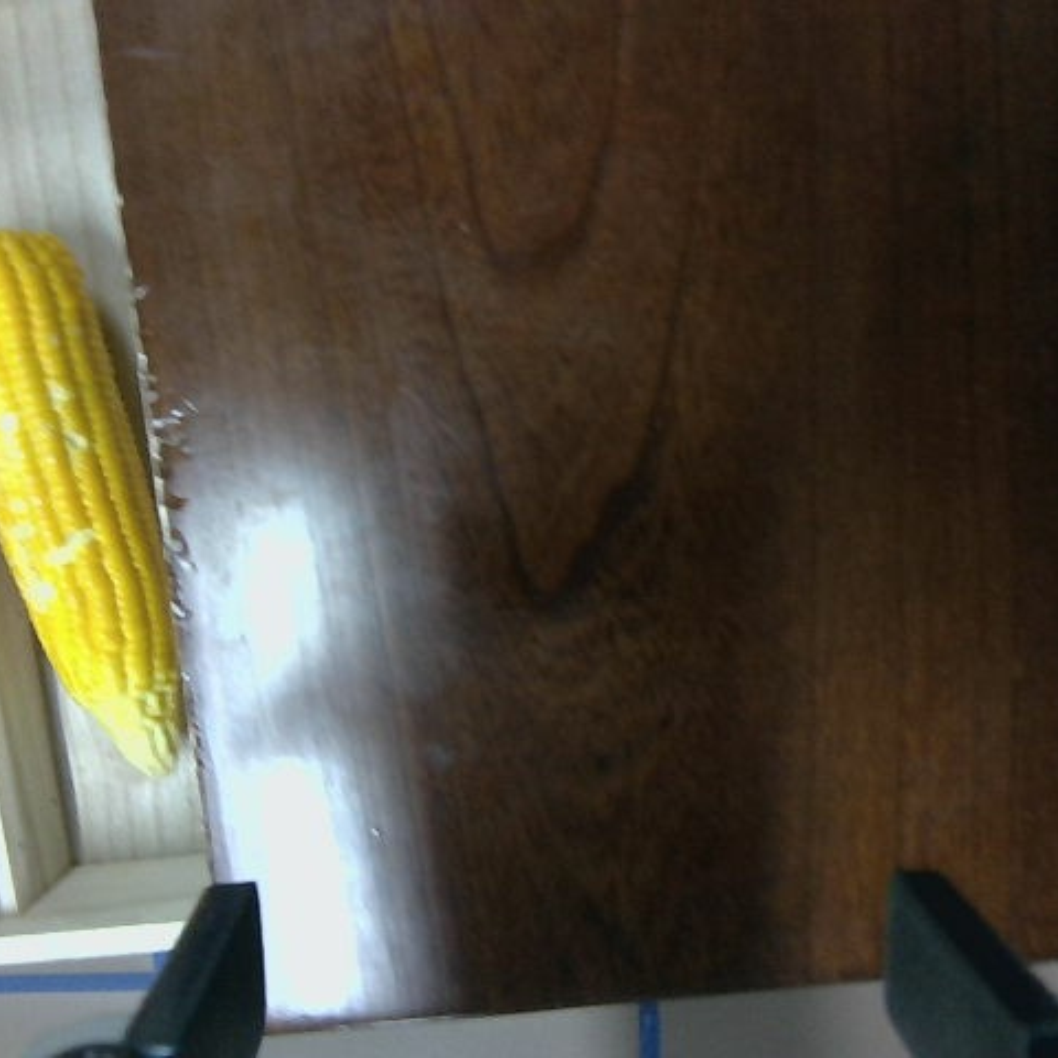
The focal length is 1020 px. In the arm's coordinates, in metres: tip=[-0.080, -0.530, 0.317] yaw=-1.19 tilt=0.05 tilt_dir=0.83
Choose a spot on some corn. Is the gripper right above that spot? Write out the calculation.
Corn: pixel (7, 314)
Going straight down, the gripper lands at: (545, 719)
Gap right in the picture ~ -0.156 m
Gap up in the picture ~ 0.115 m
Picture right, in the arm's axes = (cos(yaw), sin(yaw)) = (cos(-1.19), sin(-1.19)) = (0.372, -0.928)
Picture up, in the arm's axes = (-sin(yaw), cos(yaw)) = (0.928, 0.372)
Move = gap right * picture right + gap up * picture up = -0.156 * (0.372, -0.928) + 0.115 * (0.928, 0.372) = (0.049, 0.188) m
Goal = tip + move = (-0.080, -0.530) + (0.049, 0.188) = (-0.031, -0.342) m
Length of the move = sqrt(0.049**2 + 0.188**2) = 0.194 m
Lined up (within 0.02 m)? 0.194 >= 0.02, so no
